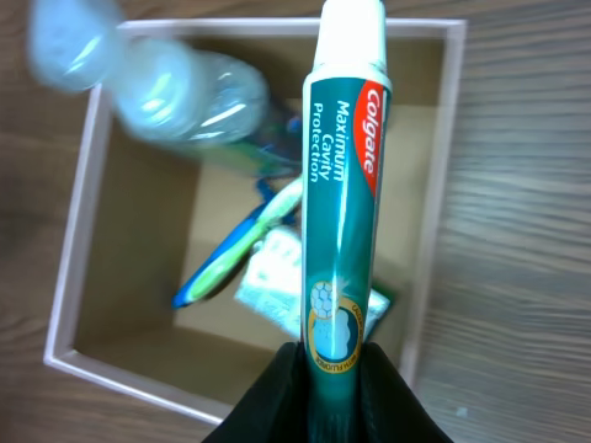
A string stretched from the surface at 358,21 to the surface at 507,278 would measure 8.2 inches.
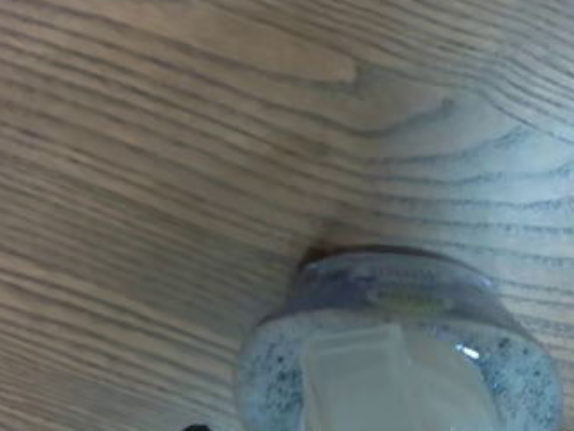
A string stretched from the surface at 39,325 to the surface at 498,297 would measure 7.7 inches.
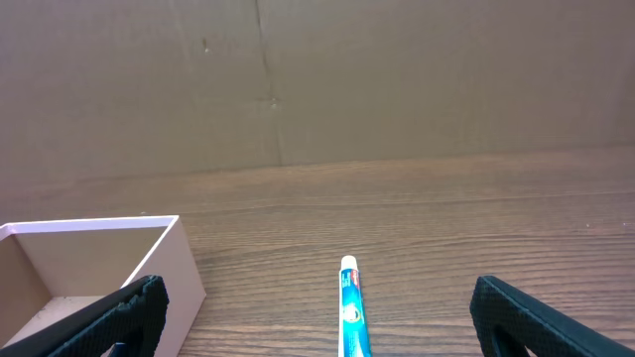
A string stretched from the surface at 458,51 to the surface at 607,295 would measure 15.7 inches.
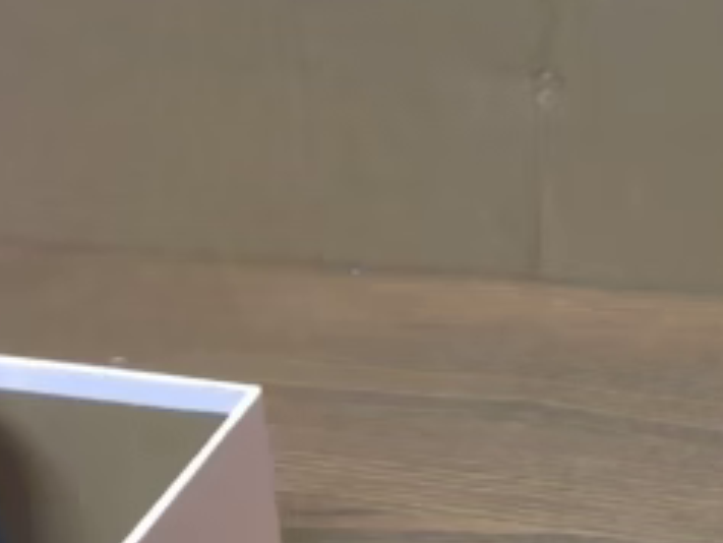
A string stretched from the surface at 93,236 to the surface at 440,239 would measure 9.9 inches.
